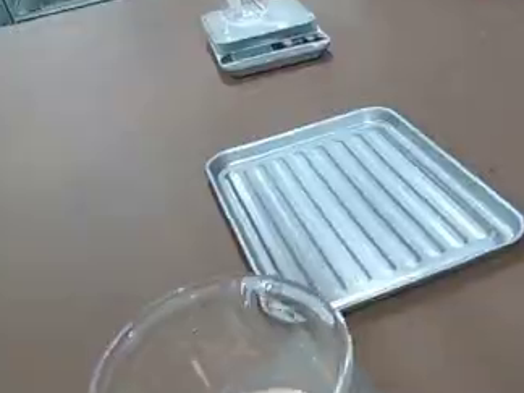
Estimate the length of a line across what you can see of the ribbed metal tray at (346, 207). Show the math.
True size ~ 19.6 cm
Edge pixels: (241, 247), (459, 165)
Size in pixels = sqrt((459 - 241)**2 + (247 - 165)**2) = 233 px
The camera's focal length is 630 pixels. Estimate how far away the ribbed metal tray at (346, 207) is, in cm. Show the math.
Distance = focal length * true size / size in pixels = 630 * 19.6 / 233 = 53.0 cm
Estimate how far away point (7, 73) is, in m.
0.967
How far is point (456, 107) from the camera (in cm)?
65.1
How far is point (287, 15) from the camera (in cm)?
87.5
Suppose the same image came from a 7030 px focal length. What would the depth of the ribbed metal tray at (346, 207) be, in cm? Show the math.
Distance = focal length * true size / size in pixels = 7030 * 19.6 / 233 = 591.4 cm
